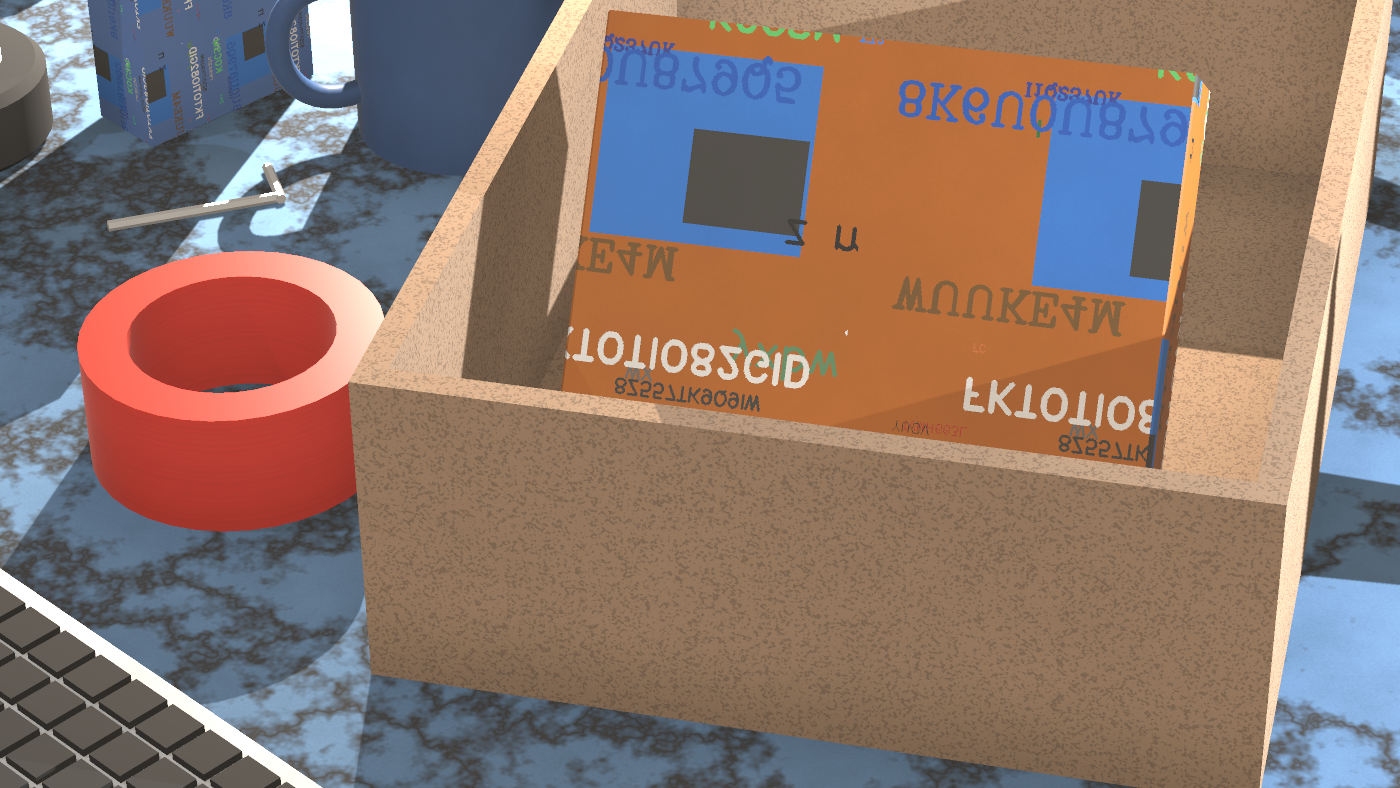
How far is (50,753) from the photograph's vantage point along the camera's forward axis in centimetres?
120.8

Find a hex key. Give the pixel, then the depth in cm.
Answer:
(208, 207), 150.8 cm

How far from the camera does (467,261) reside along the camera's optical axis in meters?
1.281

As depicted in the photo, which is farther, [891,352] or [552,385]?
[552,385]

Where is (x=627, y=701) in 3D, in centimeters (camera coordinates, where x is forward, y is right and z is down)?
(124.6, -2.4, 10.2)

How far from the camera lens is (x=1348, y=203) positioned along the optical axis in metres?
1.305

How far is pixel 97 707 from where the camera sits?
1.231m

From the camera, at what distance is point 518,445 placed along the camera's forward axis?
3.924 ft

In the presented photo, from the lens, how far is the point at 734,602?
47.67 inches

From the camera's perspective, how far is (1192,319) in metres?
1.434

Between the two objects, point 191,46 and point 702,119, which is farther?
point 191,46

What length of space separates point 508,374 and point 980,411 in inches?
7.61

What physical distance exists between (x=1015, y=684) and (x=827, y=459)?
10.1cm

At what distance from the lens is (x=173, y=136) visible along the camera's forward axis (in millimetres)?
1559

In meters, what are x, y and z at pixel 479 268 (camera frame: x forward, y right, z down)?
(1.298, -0.077, -0.044)

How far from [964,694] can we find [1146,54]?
39.1cm

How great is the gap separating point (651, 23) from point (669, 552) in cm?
19.1

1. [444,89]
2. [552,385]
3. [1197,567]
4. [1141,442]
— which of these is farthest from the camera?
[444,89]
